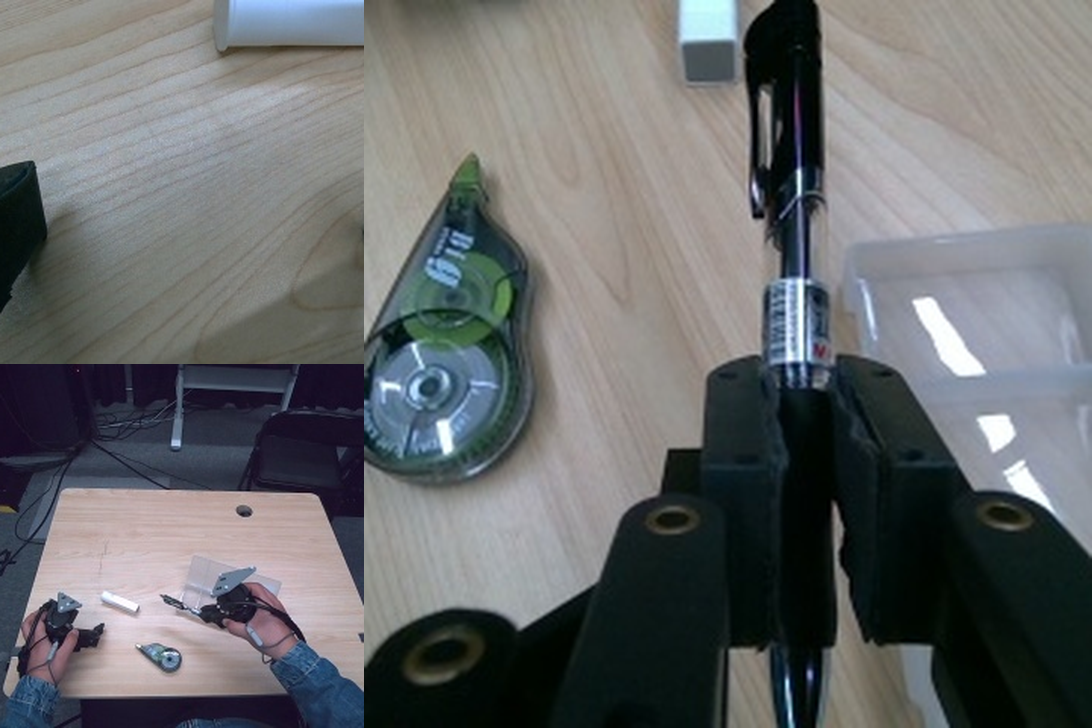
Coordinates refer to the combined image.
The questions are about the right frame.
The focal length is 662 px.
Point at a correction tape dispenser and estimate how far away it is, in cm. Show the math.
Pixel: (437, 356)
Endpoints: (394, 473), (517, 247)
Span in the image = √((517 - 394)² + (473 - 247)²) = 257 px
Real span ≈ 7.1 cm
Depth = focal length · real span / span in the image = 662 · 7.1 / 257 = 18.3 cm
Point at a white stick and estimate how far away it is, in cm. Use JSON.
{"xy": [711, 37], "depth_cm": 21.0}
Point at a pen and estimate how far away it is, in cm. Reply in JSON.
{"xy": [789, 229], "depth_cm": 11.1}
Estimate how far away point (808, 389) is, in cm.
10.0
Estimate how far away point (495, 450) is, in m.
0.173
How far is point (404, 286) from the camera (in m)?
0.185
